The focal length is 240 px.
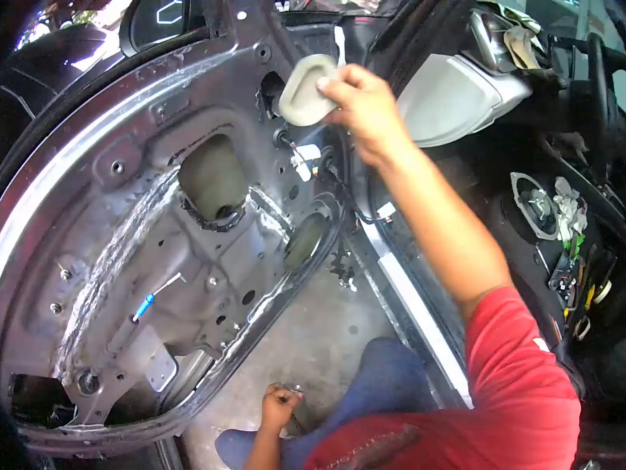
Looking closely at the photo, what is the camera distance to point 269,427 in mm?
459

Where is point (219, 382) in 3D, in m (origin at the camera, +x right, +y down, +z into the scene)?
(-0.262, 0.395, 0.526)

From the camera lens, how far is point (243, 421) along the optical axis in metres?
0.80

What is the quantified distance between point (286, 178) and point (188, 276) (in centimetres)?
21.9

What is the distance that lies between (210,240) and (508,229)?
24.58 inches

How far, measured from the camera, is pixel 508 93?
247 mm

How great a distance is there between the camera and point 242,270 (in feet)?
1.42

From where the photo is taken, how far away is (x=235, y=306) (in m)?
0.46

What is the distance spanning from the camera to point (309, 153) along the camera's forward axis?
33.3cm

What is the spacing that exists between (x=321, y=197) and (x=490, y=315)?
417 mm

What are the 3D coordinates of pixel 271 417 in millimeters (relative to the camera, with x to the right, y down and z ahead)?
(-118, 468, 486)

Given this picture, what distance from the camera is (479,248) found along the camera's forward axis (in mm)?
263

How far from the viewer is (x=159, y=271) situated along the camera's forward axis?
0.26 m

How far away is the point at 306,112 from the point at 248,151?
104mm

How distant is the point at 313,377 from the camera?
87.8 cm

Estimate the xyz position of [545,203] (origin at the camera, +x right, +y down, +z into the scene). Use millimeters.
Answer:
(560, -80, 372)
